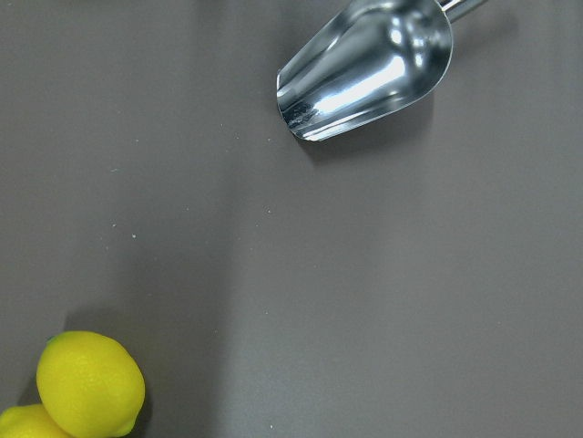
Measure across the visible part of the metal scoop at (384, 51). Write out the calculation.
Actual size ≈ 14.9 cm
Opposite edges: (277, 98), (451, 23)
Apparent size = √((451 − 277)² + (98 − 23)²) = 189 px
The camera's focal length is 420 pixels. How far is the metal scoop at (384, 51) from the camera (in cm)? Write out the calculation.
Distance = focal length × actual size ÷ apparent size = 420 × 14.9 ÷ 189 = 33.1 cm
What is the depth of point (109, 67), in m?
0.371
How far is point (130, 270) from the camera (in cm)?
36.2
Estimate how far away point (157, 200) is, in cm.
36.5
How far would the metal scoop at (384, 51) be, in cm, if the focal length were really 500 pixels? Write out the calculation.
Distance = focal length × actual size ÷ apparent size = 500 × 14.9 ÷ 189 = 39.4 cm
